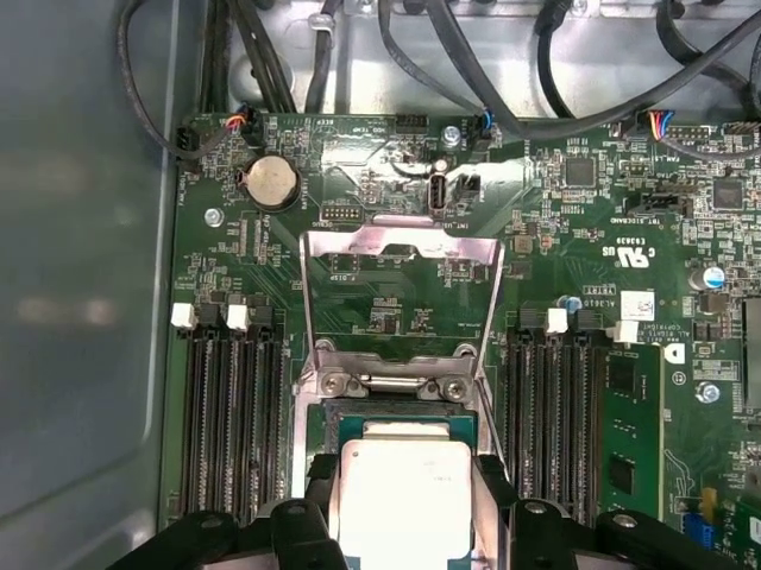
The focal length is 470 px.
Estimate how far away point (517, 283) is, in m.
0.18
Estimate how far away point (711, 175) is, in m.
0.18
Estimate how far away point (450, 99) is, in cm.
20.6
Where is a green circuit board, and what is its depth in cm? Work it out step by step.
Position in the image: (607, 220)
Opposite edges: (207, 318), (744, 323)
Size in pixels = sqrt((744 - 207)^2 + (323 - 318)^2) = 537 px
Real size ≈ 20.4 cm
Distance = focal length * real size / size in pixels = 470 * 20.4 / 537 = 17.9 cm
